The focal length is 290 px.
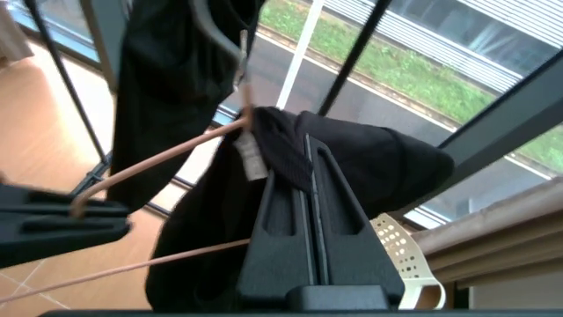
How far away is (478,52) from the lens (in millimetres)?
811

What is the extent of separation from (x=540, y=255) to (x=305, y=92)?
0.97 metres

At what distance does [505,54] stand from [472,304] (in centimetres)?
104.0

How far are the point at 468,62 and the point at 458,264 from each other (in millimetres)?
755

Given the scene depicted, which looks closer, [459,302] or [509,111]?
[509,111]

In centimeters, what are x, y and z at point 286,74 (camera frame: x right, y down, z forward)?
(3.0, -35.5, 117.2)

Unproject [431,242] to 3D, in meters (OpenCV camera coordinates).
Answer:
(0.621, 0.334, 1.148)

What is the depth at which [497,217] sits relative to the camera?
2.884 ft

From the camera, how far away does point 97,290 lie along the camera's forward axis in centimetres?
102.6

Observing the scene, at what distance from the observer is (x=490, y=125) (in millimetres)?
845

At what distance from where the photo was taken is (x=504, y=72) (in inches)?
32.35

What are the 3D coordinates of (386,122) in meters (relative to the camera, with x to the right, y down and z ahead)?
(0.438, -0.153, 1.154)

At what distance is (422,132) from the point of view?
3.660ft

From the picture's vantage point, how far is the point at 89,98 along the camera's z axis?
144.6cm

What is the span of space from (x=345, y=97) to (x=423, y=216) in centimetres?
82.7

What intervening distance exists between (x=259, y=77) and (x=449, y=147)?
0.80 m

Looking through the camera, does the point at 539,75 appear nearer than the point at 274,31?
Yes

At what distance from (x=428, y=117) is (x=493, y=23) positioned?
1.233 ft

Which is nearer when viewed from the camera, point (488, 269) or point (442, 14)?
point (442, 14)

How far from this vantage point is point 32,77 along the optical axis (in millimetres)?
1431

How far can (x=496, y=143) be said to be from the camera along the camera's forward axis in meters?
0.81
